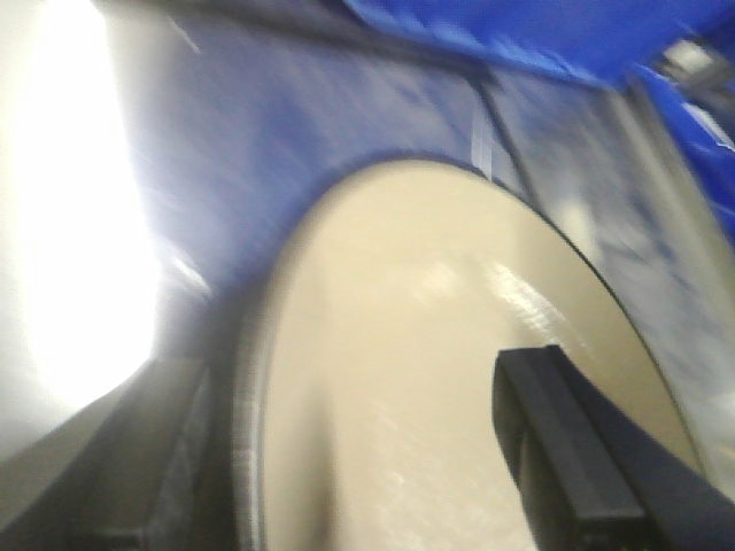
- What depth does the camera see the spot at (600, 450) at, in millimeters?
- 80 millimeters
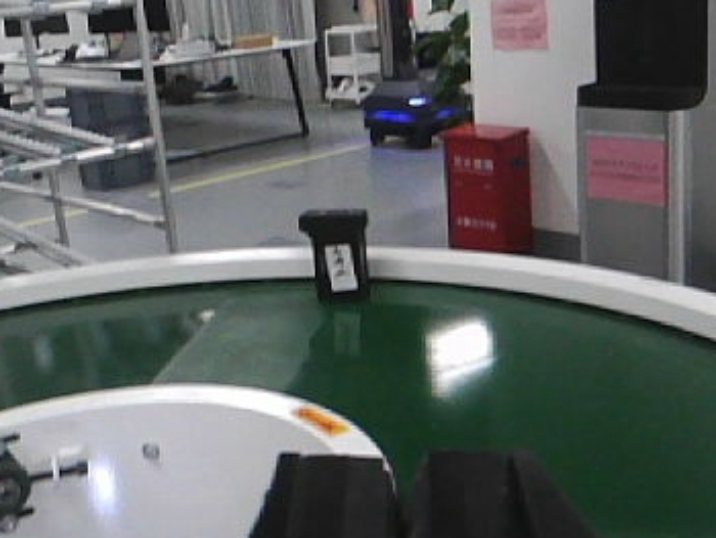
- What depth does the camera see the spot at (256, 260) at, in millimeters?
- 1597 millimeters
